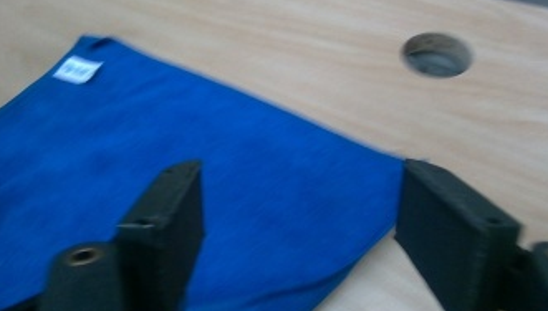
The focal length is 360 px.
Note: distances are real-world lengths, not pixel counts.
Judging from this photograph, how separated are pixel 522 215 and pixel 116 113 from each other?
0.889 ft

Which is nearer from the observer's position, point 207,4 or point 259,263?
point 259,263

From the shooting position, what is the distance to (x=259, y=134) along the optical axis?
0.798ft

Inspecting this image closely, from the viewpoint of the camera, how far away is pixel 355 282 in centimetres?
18.5

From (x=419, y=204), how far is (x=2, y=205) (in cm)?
25.7

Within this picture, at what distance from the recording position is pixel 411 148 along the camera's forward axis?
22.6cm

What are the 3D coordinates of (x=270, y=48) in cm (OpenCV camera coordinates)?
(-0.3, -8.6, 29.2)

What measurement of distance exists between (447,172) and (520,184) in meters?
0.148

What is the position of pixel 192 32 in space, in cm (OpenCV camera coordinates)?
(-7.1, -10.8, 31.7)

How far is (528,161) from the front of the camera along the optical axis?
0.696ft

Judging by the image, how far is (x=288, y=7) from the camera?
320 mm

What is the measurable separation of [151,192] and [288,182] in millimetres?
143

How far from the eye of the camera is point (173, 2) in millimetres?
346

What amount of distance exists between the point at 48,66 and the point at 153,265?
0.316 m

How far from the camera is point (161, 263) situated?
6.8cm

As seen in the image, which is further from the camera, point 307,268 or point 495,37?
point 495,37

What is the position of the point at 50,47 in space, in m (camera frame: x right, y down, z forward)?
(-0.205, -0.100, 0.328)

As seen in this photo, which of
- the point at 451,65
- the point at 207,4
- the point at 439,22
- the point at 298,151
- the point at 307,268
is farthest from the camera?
the point at 207,4

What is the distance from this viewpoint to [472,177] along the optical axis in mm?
210

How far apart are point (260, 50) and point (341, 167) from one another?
12.8cm

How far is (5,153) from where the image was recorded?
257mm

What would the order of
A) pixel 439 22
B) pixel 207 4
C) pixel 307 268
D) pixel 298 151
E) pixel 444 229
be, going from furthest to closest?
pixel 207 4
pixel 439 22
pixel 298 151
pixel 307 268
pixel 444 229

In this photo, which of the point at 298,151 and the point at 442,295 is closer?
the point at 442,295
